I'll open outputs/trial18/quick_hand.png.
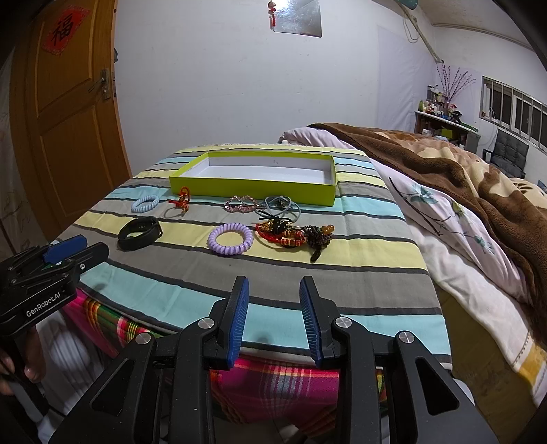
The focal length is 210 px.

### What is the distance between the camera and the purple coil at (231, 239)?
24.2 cm

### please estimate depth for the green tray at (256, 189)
31.1 cm

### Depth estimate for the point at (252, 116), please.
137.1 cm

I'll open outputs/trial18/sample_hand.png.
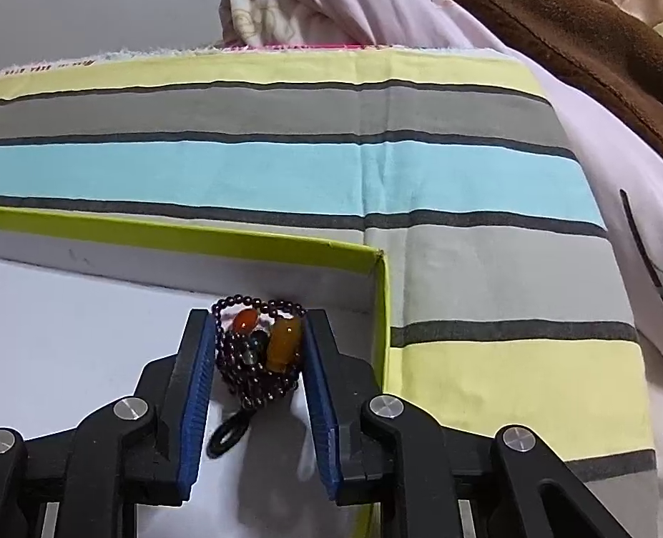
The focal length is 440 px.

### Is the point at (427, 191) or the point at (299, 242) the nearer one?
the point at (299, 242)

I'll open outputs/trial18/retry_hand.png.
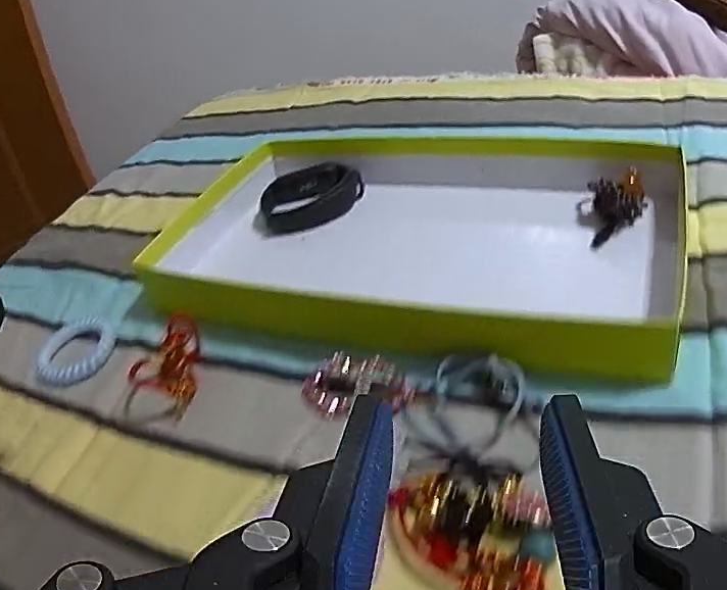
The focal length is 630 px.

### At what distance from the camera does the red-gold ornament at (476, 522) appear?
19.7 cm

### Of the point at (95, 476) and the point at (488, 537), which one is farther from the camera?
the point at (95, 476)

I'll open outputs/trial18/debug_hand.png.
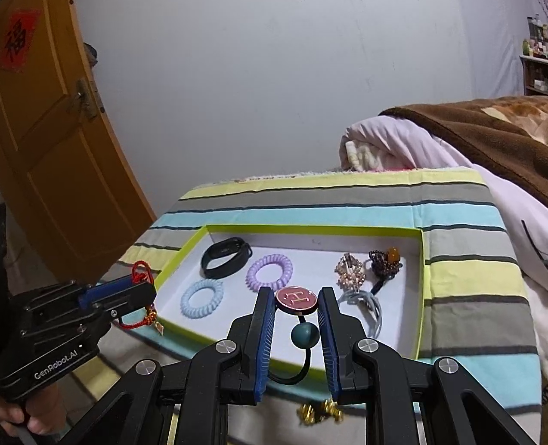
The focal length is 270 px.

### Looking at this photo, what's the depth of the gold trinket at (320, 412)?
14.8 cm

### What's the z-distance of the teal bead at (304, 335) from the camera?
11.2 cm

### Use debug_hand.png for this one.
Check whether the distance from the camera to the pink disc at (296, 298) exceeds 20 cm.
no

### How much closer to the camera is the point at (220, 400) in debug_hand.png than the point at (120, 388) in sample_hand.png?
7.0 cm

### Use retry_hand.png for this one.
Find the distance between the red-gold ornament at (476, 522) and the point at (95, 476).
17.5 cm

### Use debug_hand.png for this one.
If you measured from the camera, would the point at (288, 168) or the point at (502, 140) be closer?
the point at (502, 140)

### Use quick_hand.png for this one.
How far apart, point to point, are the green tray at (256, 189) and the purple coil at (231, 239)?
10.0 cm

